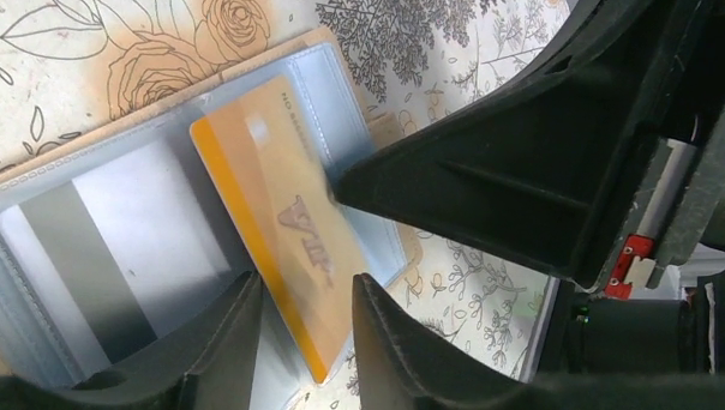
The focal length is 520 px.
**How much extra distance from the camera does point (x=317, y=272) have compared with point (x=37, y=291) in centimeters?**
6.4

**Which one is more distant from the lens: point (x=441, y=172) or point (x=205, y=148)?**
point (x=441, y=172)

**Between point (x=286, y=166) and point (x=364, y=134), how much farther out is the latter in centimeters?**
3.7

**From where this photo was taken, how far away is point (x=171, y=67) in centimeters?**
14.5

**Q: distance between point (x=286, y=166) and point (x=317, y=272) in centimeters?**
3.6

